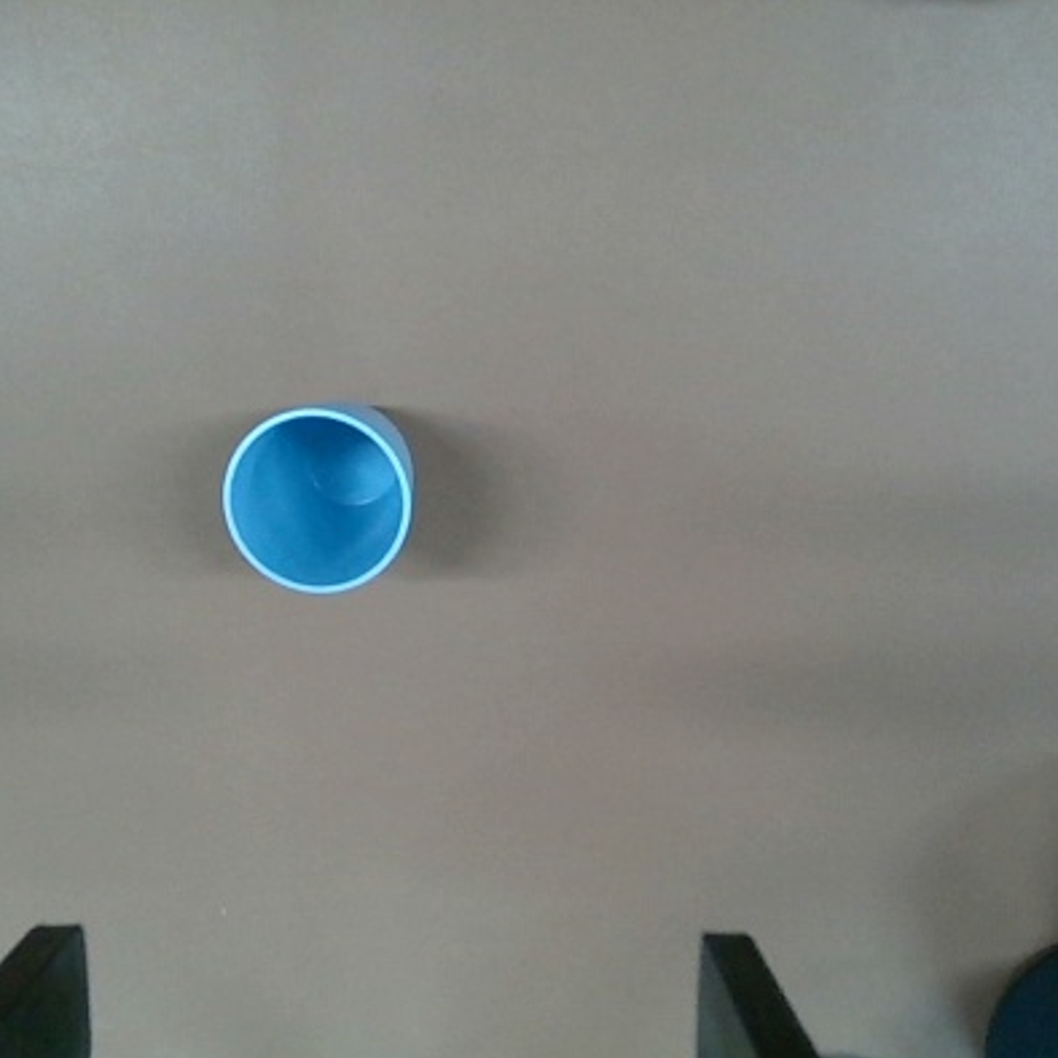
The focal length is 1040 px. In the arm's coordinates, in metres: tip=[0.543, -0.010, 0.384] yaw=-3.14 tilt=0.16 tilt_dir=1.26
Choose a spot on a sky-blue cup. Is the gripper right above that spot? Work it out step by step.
Sky-blue cup: pixel (318, 495)
Going straight down, the gripper lands at: (478, 497)
Offset right in the image ≈ -0.081 m
Offset up in the image ≈ 0.004 m
Image right, in the arm's axes = (cos(yaw), sin(yaw)) = (cos(-3.14), sin(-3.14)) = (-1.000, -0.002)
Image up, in the arm's axes = (-sin(yaw), cos(yaw)) = (0.002, -1.000)
Move = offset right × image right + offset up × image up = -0.081 × (-1.000, -0.002) + 0.004 × (0.002, -1.000) = (0.081, -0.004) m
Goal = tip + move = (0.543, -0.010) + (0.081, -0.004) = (0.624, -0.014) m
Length of the move = √(0.081² + (-0.004)²) = 0.081 m
Lined up (within 0.02 m)? 0.081 ≥ 0.02, so no
